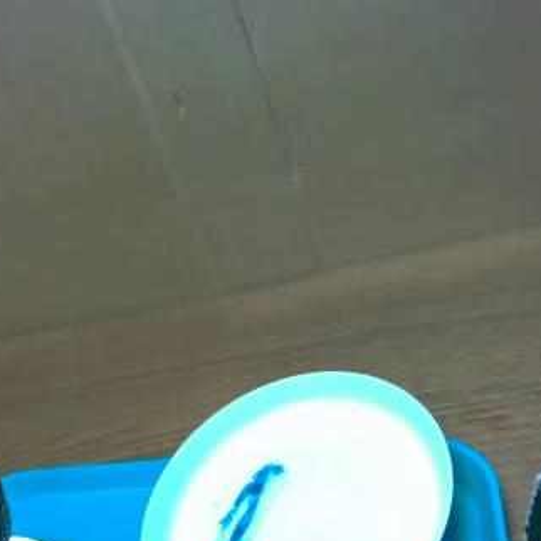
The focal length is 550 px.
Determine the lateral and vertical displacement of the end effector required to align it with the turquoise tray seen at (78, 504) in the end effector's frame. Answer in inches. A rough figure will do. Left 6 in and down 10 in.
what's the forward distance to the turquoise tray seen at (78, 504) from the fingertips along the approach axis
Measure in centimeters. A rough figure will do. Roughly 24 cm.
